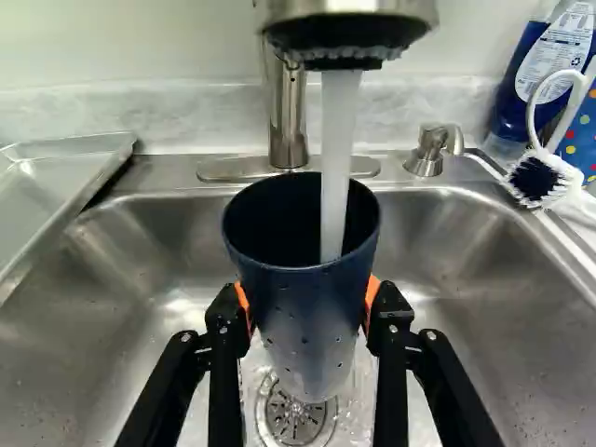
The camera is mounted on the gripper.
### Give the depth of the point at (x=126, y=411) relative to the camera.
27.3cm.

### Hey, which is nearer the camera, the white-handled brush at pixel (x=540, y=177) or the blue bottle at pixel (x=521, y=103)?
The white-handled brush.

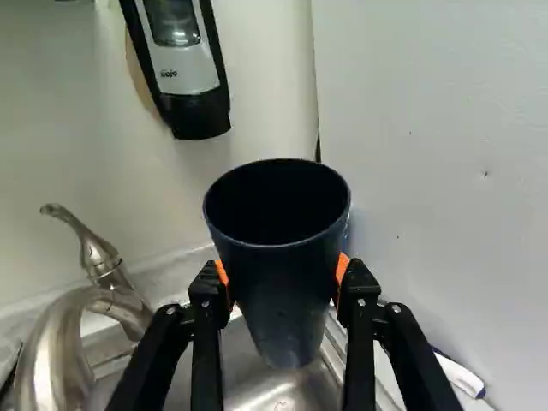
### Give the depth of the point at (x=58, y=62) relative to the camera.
28.2cm.

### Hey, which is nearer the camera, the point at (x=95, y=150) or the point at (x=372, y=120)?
The point at (x=372, y=120).

